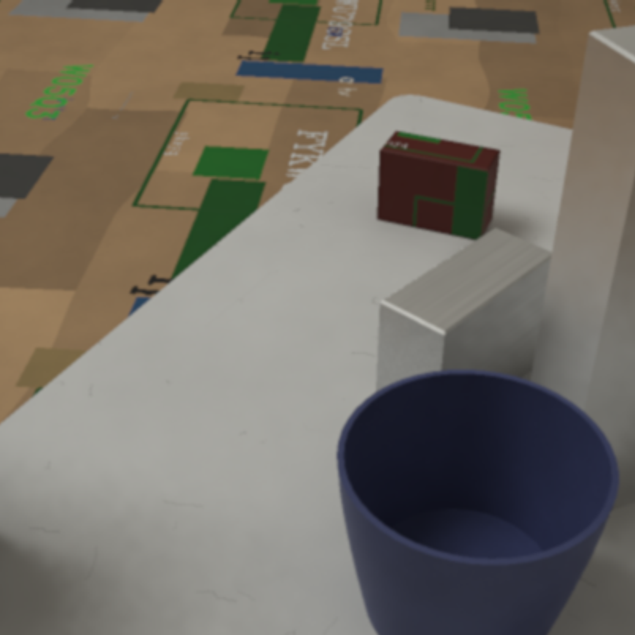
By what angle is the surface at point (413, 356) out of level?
approximately 90°
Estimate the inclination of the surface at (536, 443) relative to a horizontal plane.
approximately 82°
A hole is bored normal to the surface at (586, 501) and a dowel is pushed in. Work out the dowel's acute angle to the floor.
approximately 8°
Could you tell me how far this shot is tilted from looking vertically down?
approximately 55°
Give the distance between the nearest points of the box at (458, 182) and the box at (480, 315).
approximately 7.4 centimeters
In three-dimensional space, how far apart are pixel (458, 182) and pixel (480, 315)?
approximately 13.2 centimeters
